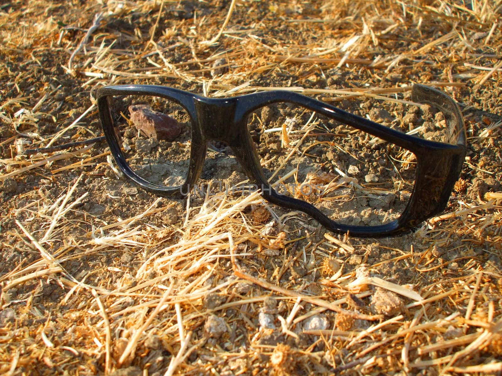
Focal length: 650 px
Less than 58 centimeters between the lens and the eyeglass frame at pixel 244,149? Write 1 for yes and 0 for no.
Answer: 1
